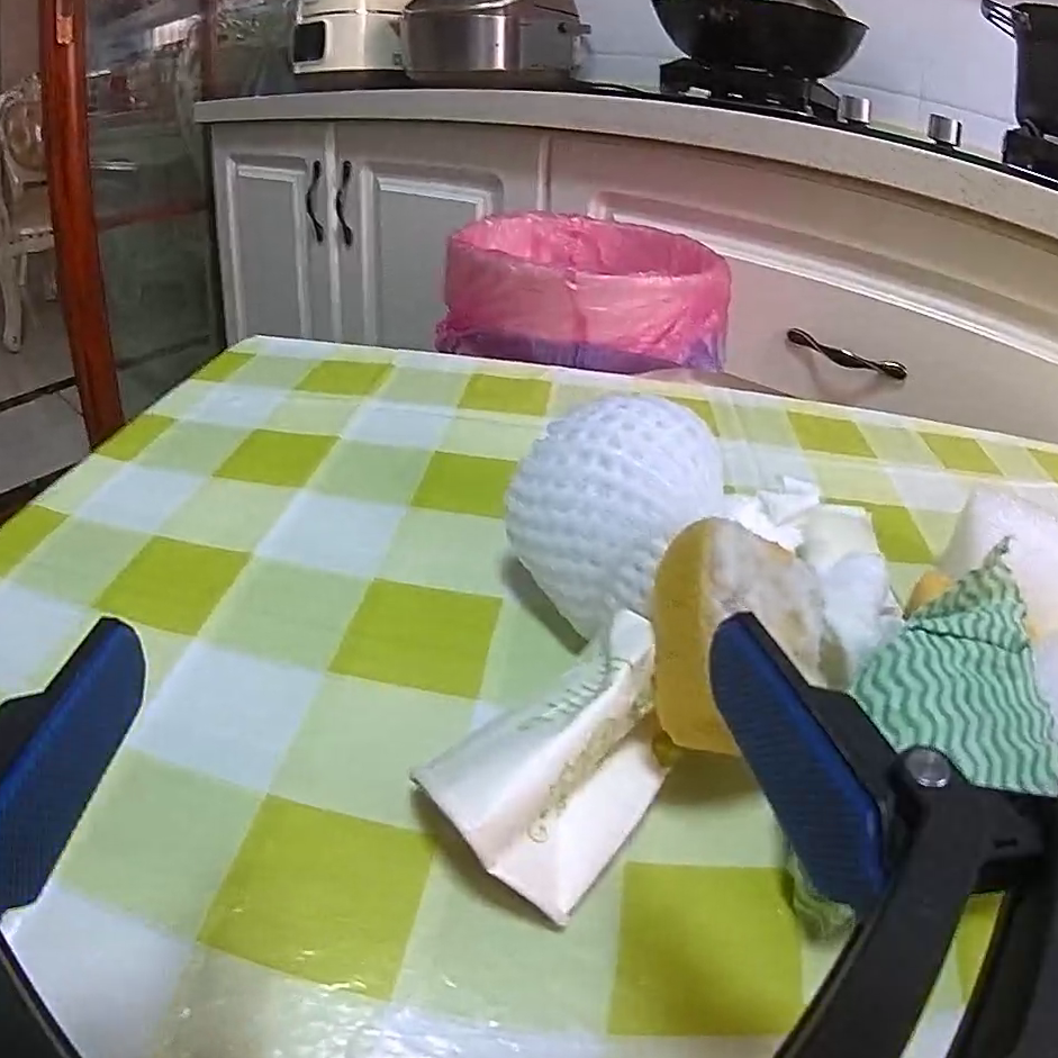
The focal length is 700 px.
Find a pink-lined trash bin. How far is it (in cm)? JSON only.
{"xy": [533, 287], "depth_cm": 49.2}
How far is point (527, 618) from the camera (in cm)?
26.9
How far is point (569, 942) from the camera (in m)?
0.148
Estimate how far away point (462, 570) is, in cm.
29.7
